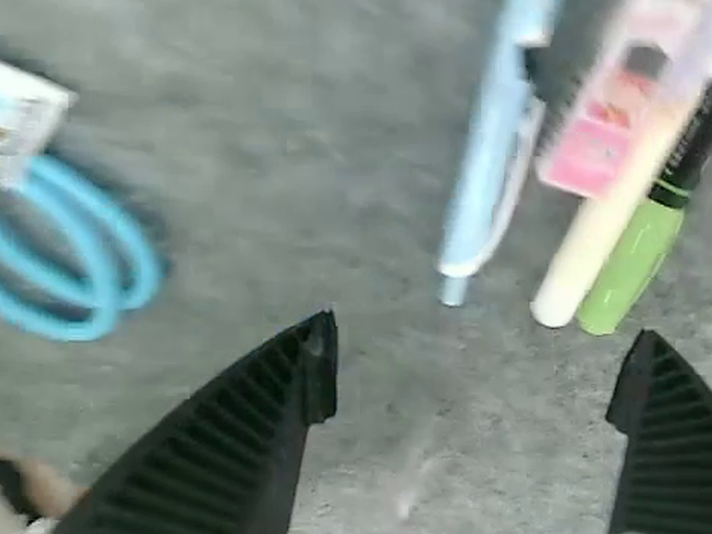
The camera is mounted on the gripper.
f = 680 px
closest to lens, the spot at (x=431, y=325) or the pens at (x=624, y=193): The pens at (x=624, y=193)
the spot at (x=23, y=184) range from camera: 18.3 cm
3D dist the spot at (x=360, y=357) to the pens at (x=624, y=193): 8.9 cm
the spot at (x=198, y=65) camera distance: 16.8 cm
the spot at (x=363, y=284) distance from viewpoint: 19.2 cm
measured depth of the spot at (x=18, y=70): 17.2 cm
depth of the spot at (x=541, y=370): 20.2 cm
